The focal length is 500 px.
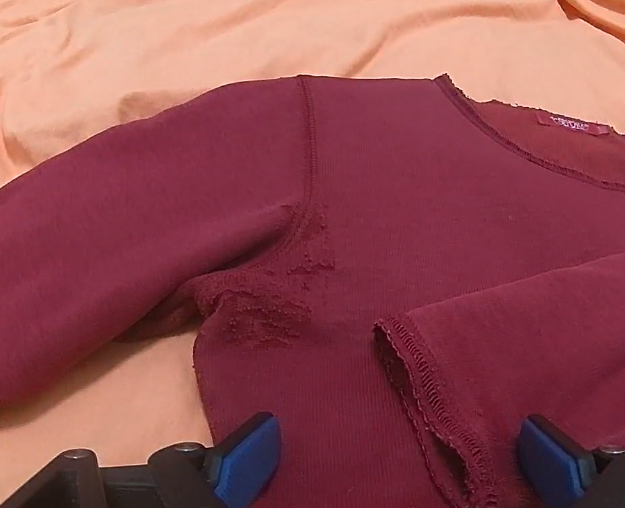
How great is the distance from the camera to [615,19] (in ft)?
1.708

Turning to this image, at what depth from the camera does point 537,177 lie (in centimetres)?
24.7

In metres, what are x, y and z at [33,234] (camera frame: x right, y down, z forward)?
(-0.125, -0.012, 0.200)

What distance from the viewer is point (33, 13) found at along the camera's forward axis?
1.528ft

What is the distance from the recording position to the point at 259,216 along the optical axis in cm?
20.9

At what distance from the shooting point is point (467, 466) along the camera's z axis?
0.131 meters

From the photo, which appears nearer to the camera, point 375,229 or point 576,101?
point 375,229

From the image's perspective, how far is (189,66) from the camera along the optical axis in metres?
0.325

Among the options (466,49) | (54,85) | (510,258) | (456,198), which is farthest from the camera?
(466,49)

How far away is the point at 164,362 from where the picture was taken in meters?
0.178

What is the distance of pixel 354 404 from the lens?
157mm

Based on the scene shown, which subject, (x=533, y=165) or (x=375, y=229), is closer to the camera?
(x=375, y=229)

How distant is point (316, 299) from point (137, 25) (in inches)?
13.63

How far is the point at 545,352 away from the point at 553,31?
458 millimetres

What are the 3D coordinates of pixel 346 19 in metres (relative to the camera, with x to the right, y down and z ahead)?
(0.022, -0.201, 0.398)

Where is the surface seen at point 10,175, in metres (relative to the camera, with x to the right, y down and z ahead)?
(-0.177, -0.049, 0.252)

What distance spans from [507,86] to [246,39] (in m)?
0.200

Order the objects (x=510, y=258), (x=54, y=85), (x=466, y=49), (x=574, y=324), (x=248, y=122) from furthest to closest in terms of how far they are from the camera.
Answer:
(x=466, y=49), (x=54, y=85), (x=248, y=122), (x=510, y=258), (x=574, y=324)

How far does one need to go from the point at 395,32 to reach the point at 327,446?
352 millimetres

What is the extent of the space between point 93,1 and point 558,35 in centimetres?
50.3

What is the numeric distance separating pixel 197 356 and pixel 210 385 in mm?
12

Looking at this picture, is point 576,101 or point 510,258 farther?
point 576,101

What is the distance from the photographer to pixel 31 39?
40.2 cm
